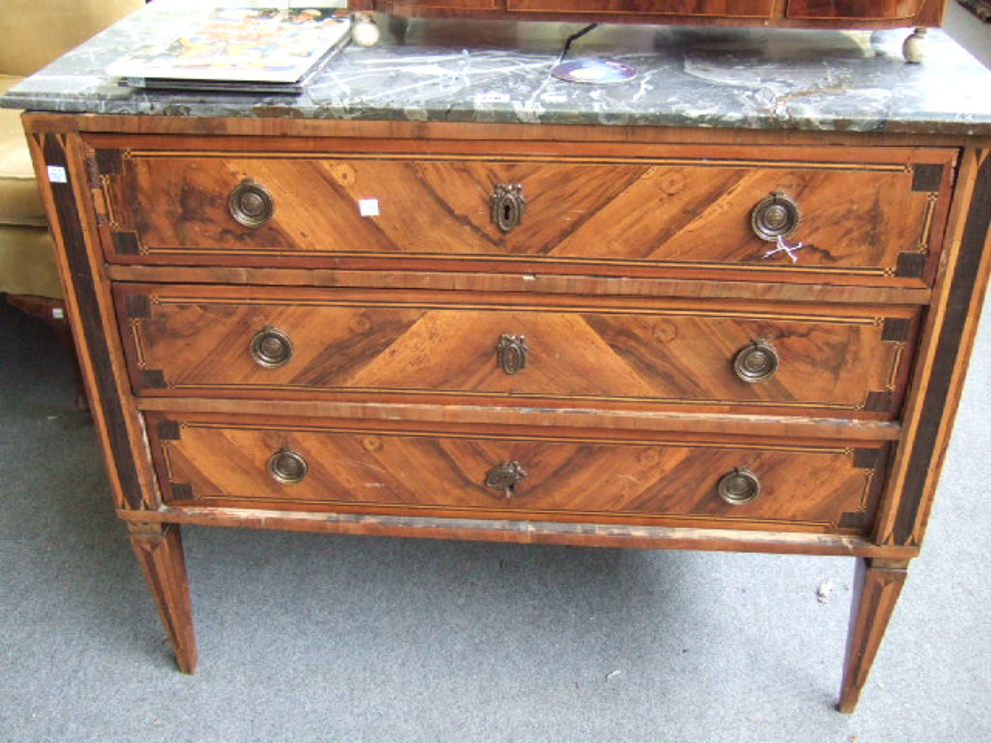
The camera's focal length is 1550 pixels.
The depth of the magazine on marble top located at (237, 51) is 79.7 inches.
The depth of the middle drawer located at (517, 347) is 81.3 inches.
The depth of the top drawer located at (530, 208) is 77.8 inches.
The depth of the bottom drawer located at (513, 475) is 85.7 inches.
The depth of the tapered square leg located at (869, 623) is 88.7 inches.
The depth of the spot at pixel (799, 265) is 78.2 inches.
